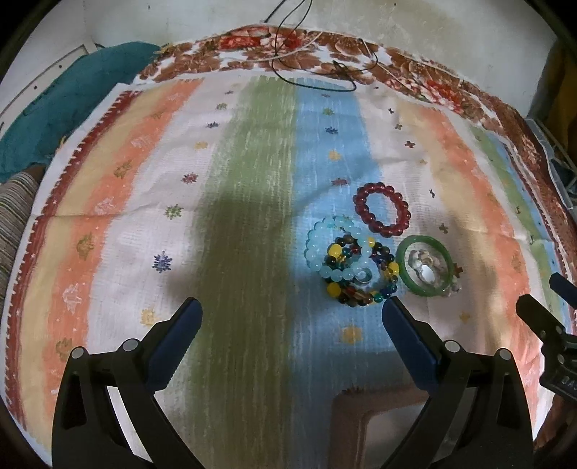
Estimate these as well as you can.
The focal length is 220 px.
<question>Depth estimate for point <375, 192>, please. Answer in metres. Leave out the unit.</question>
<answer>0.259</answer>
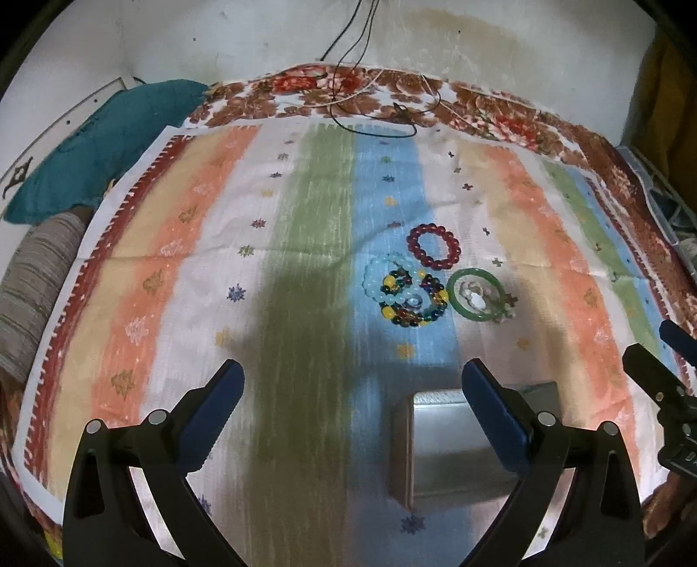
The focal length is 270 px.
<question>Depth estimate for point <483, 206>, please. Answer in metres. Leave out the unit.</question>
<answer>0.387</answer>
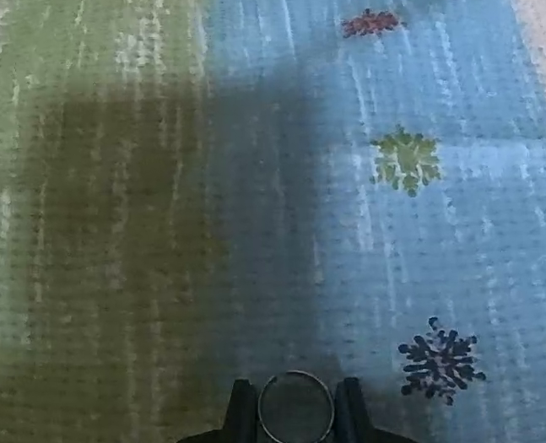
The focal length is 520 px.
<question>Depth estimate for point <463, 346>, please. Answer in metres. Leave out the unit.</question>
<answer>0.126</answer>
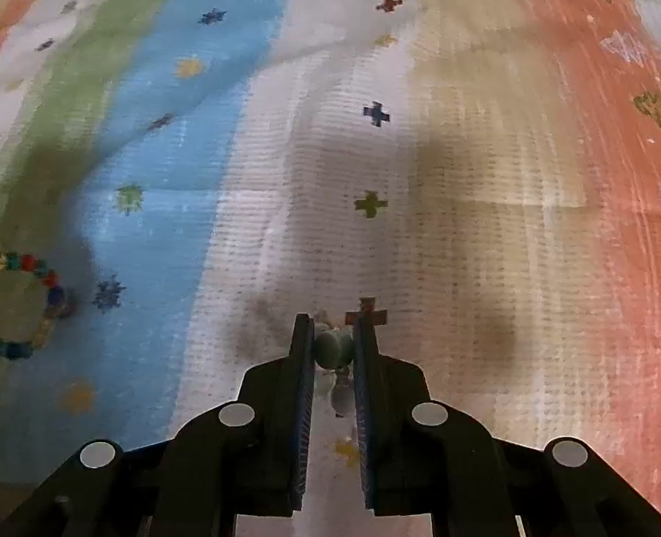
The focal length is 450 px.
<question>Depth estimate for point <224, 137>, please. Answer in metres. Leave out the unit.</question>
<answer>0.253</answer>
